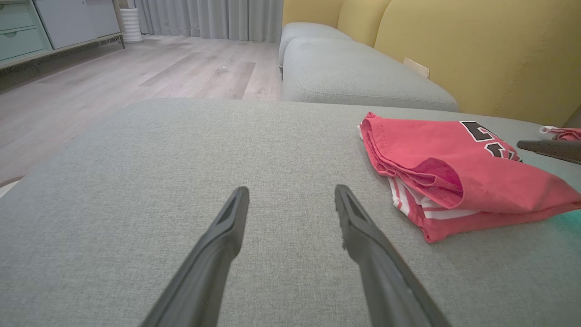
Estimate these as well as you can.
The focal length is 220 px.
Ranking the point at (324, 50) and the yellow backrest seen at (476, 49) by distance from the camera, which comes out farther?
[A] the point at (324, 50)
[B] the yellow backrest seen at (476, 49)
A
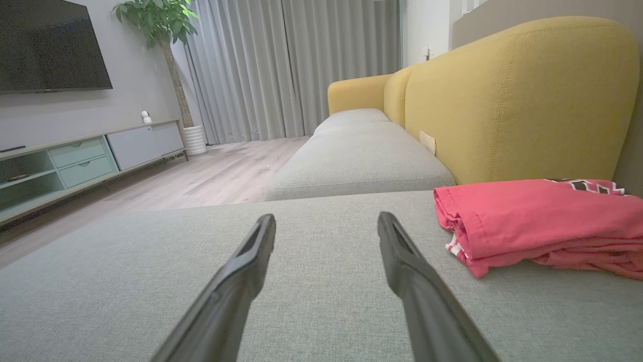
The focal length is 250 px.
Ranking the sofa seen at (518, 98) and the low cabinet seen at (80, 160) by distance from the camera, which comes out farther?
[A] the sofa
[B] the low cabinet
B
